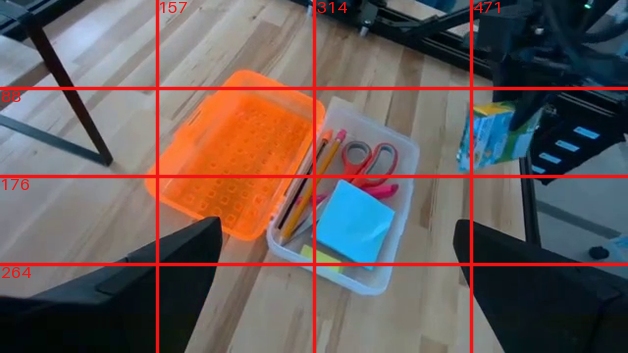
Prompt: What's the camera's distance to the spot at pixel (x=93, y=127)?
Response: 30.9 centimetres.

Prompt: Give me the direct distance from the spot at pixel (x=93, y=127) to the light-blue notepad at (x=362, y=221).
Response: 29.4 centimetres.

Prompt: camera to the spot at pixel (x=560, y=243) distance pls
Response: 160.7 centimetres.

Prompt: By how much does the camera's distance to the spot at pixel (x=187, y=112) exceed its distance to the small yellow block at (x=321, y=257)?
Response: 7.7 centimetres.

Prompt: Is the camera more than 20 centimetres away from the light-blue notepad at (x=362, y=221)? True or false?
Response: True.

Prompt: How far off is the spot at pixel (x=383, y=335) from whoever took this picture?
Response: 32.6 centimetres.

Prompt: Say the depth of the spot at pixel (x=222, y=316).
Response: 30.4 centimetres.

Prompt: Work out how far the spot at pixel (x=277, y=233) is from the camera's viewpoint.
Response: 34.1 centimetres.

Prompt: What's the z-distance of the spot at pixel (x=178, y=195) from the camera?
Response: 35.5 centimetres.

